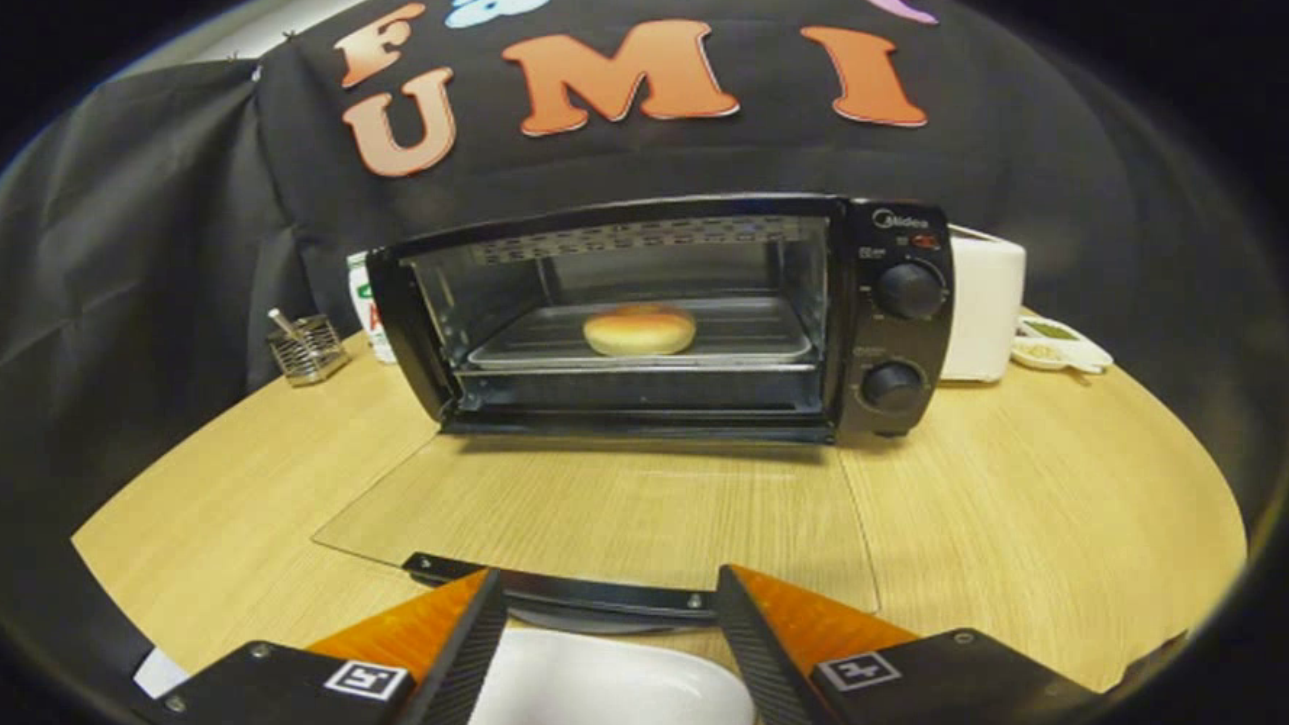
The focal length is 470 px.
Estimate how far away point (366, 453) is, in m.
0.402
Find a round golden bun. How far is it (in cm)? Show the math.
Position in the image: (640, 329)
Edge pixels: (583, 332), (695, 332)
Size in pixels = 695 - 583 = 112 px
Actual size ≈ 7.6 cm
Distance = focal length * actual size / size in pixels = 470 * 7.6 / 112 = 31.9 cm
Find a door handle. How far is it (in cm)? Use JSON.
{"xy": [564, 587], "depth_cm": 17.8}
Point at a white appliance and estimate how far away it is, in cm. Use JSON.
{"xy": [985, 302], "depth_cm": 29.0}
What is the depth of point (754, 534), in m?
0.245
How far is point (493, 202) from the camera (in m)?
0.818
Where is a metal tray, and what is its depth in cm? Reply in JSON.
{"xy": [535, 341], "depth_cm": 36.8}
